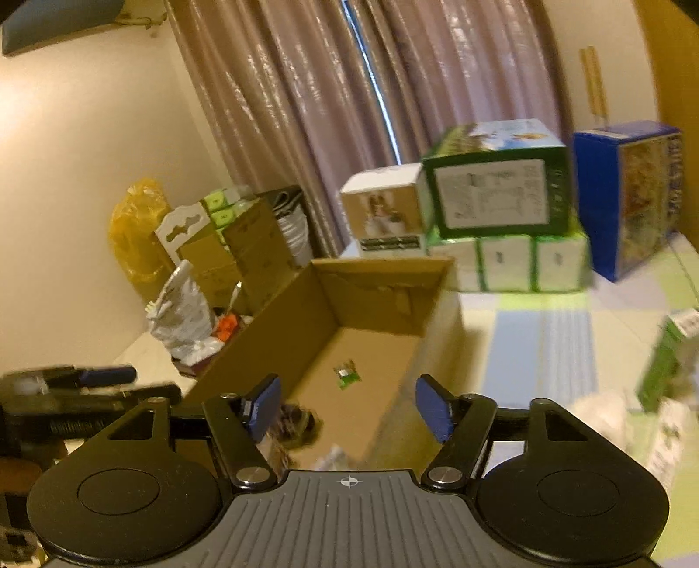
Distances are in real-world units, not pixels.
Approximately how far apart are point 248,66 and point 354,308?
1.575m

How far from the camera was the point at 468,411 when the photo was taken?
8.3 cm

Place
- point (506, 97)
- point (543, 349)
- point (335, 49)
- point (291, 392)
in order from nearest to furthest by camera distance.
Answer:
point (543, 349), point (291, 392), point (506, 97), point (335, 49)

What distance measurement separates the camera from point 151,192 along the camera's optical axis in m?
1.305

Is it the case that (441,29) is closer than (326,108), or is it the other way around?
(441,29)

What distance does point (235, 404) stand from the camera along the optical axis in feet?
0.303

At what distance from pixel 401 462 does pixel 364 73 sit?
1.479 metres

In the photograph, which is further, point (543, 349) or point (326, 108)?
point (326, 108)

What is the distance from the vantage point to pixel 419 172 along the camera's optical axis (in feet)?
1.645

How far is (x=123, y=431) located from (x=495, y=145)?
47.5 centimetres

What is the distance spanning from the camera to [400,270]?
405 millimetres

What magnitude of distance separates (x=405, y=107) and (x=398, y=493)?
1494mm

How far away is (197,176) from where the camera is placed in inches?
66.84

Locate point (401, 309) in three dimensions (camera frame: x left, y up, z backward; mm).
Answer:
(-73, -8, -446)

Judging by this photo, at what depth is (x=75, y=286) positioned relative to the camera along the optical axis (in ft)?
3.672

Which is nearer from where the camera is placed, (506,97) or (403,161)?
(506,97)

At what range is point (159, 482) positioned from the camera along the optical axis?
4.8cm

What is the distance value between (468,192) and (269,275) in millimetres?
1067

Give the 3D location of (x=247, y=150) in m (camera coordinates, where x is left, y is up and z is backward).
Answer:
(0.589, 0.899, -1.719)

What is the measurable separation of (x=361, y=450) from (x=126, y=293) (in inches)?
60.64

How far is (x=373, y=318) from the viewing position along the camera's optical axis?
488 mm

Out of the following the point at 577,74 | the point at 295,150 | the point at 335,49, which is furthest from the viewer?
the point at 295,150

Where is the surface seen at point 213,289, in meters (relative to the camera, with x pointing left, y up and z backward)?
(0.534, 0.053, -1.226)
